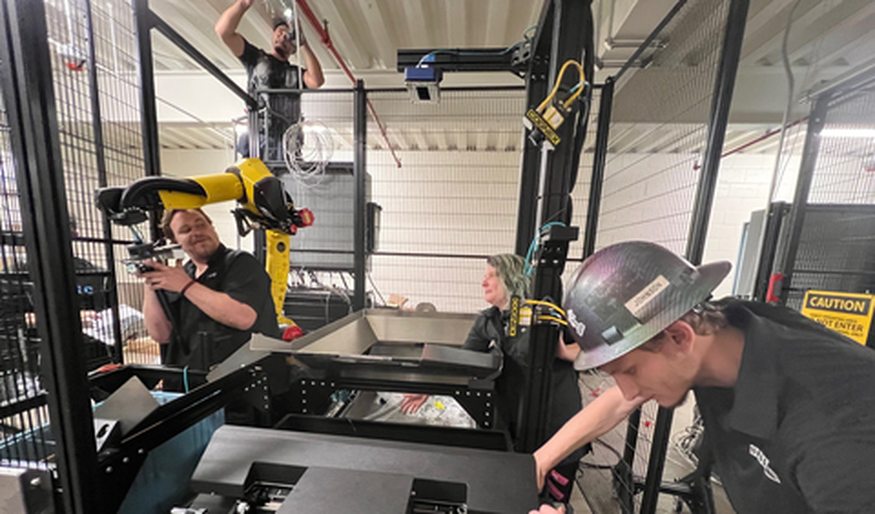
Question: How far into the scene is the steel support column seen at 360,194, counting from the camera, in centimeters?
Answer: 243.4 centimeters.

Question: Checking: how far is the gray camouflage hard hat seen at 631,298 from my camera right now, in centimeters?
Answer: 74.0 centimeters.

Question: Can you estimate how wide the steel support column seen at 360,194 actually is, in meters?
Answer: 0.061 meters.

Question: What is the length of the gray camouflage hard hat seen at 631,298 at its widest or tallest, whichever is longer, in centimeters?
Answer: 34.5 centimeters.

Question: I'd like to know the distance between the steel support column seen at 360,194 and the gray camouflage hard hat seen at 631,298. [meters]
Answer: 1.982 meters.

